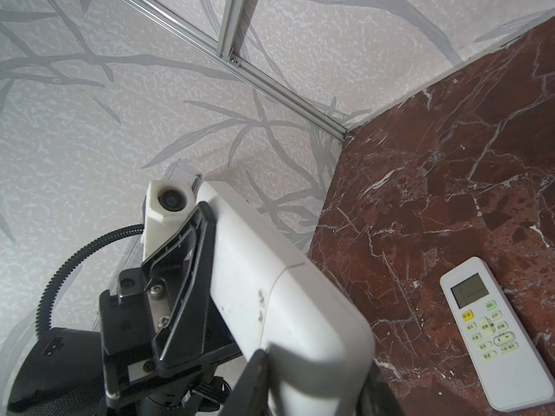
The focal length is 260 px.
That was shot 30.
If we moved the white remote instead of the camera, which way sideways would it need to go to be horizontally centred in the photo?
Left.
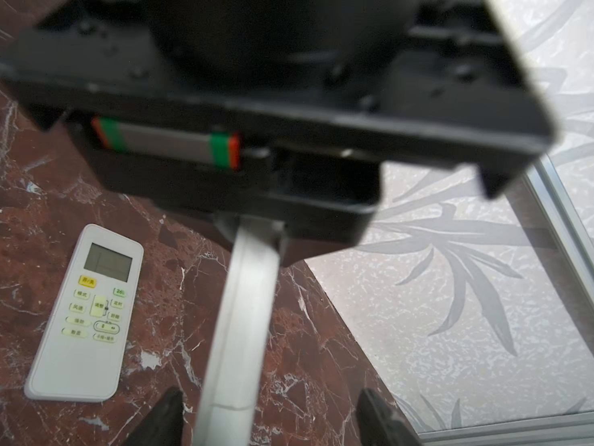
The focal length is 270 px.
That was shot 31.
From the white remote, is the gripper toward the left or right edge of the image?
Right.
